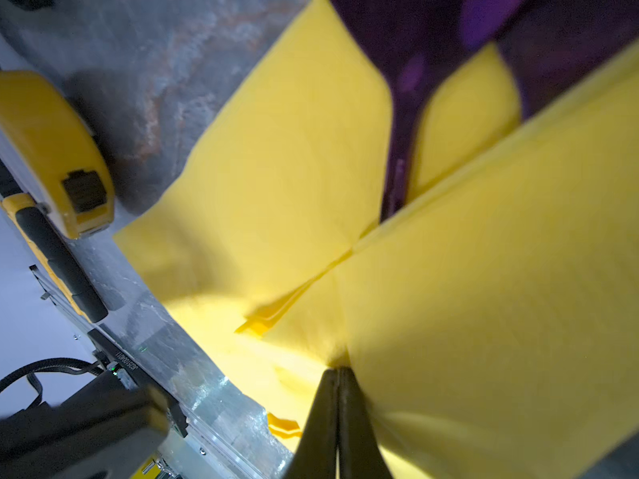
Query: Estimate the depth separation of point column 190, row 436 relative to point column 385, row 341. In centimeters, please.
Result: The gap is 28.2 centimetres.
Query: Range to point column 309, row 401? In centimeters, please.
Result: Around 11.2 centimetres.
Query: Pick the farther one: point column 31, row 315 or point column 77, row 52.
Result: Looks like point column 31, row 315.
